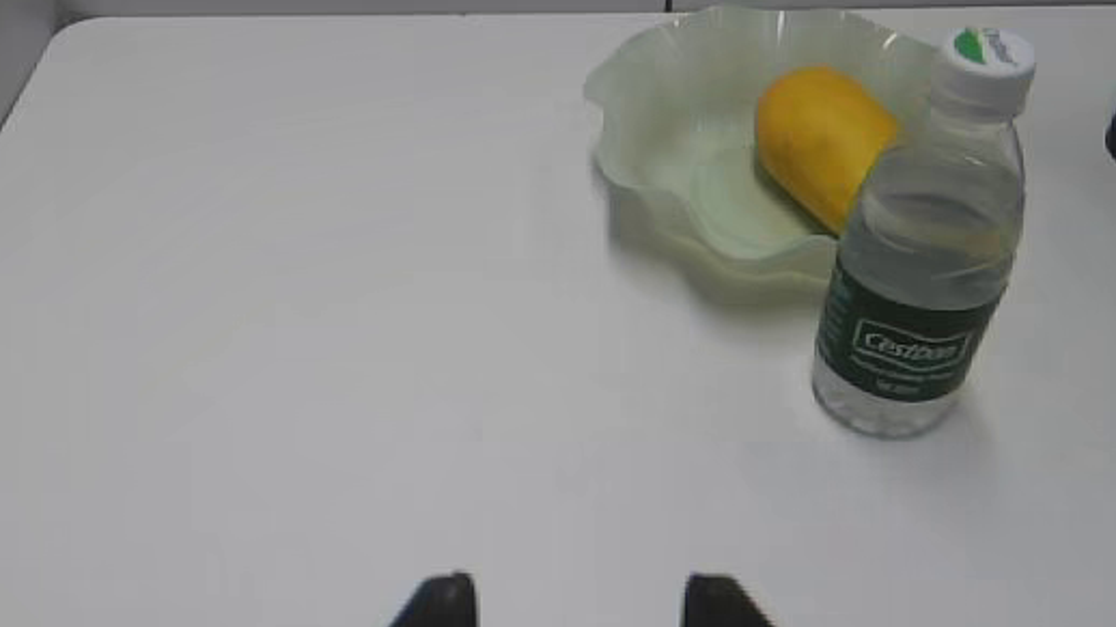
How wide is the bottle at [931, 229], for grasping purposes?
5.9 cm
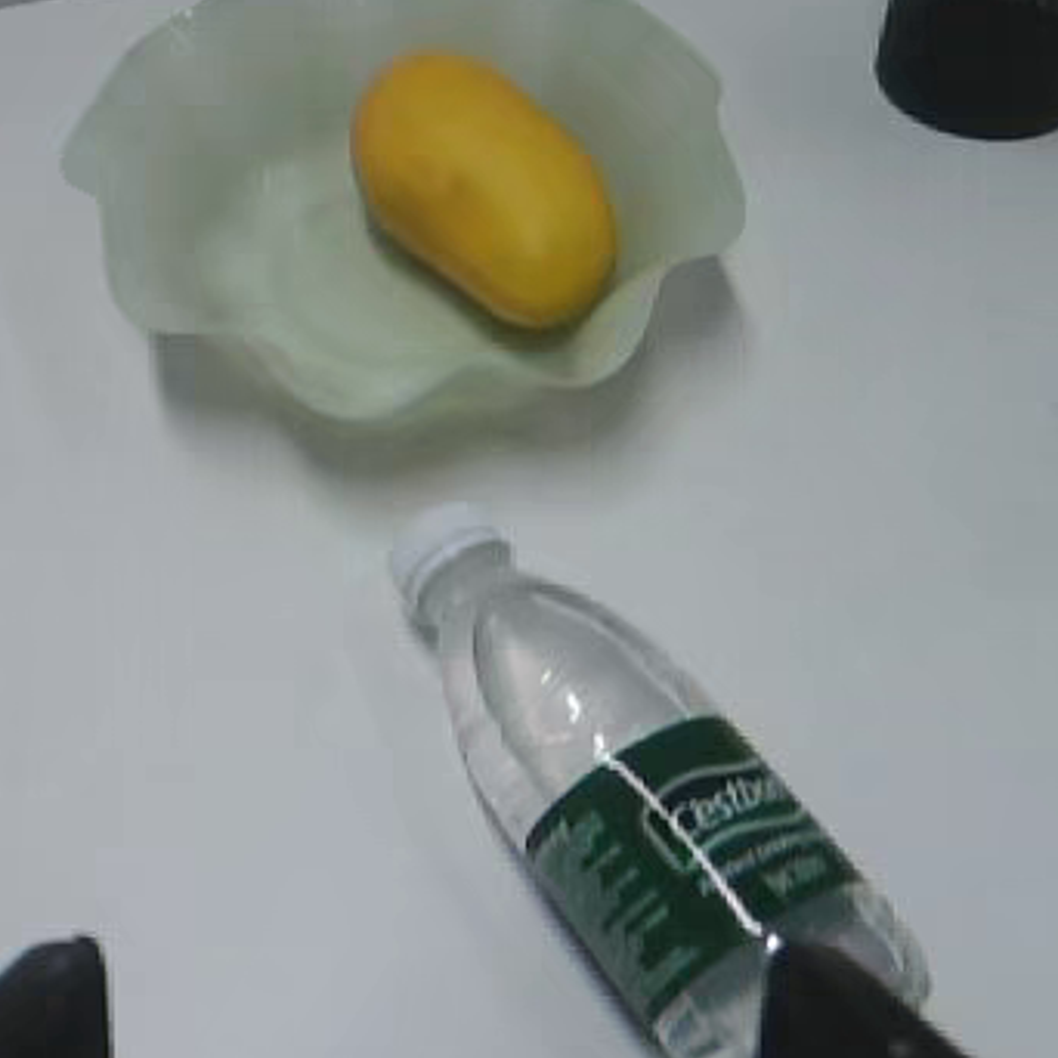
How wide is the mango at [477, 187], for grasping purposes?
6.0 cm
